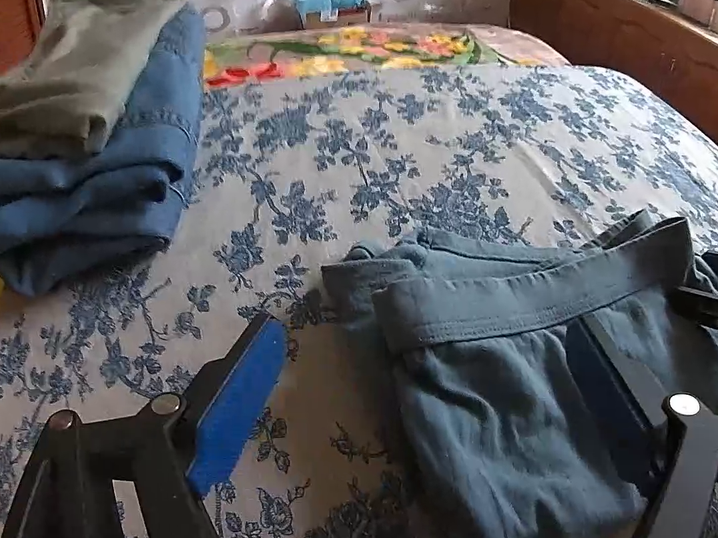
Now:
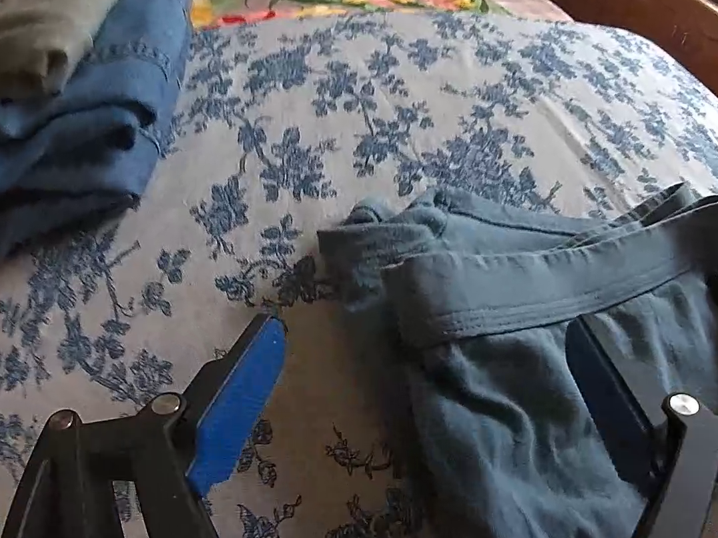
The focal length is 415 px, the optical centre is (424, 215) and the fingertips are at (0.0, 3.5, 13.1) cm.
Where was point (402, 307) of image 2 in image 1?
[385, 321]
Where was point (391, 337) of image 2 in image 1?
[382, 348]
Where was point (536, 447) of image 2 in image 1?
[501, 434]
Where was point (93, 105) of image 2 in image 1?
[128, 164]
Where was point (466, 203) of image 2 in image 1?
[445, 240]
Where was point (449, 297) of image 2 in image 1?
[423, 312]
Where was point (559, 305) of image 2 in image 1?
[520, 319]
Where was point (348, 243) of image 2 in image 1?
[346, 275]
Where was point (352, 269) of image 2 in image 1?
[349, 296]
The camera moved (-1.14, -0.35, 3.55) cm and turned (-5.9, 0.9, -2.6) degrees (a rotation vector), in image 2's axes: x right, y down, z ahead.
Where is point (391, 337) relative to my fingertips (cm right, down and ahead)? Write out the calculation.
Same point in image 1: (382, 348)
Lens distortion: too large to triangulate
Estimated depth ≈ 13.2 cm
Right of the camera = (x - centre x) × depth / focal length = (391 - 424) × 13.2 / 415 = -1.0 cm
Down from the camera = (y - centre y) × depth / focal length = (337 - 215) × 13.2 / 415 = 3.9 cm
Offset = (right, down, depth) - fingertips = (-1.0, 3.9, 13.2) - (0.0, 3.5, 13.1) = (-1.0, 0.4, 0.1) cm
Would the fingertips close on that exact spot? yes
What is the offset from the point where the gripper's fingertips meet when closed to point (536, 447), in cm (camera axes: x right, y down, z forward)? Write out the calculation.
Same point in image 1: (501, 434)
Lens distortion: significant, but it mostly cancels in the depth
With the camera's turn undone = (501, 434) rotated by (5.9, -0.9, 2.6) degrees = (482, 384)
Parallax in y = 384 - 447 = -63 px
Pixels from centre = 384 - 215 = 169 px
Depth = (focal length × move down - pixels from centre × move ahead) / parallax = (415 × (-0.35) - 169 × 3.55) / (-63) = (-145.25 - 599.95) / (-63) = -745.2 / (-63) = 11.8 cm
Right of the camera ≈ 3.7 cm
Down from the camera ≈ 7.7 cm
Offset = (right, down, depth) - fingertips = (3.7, 7.7, 11.8) - (0.0, 3.5, 13.1) = (3.7, 4.2, -1.3) cm
Would the fingertips close on that exact spot? no
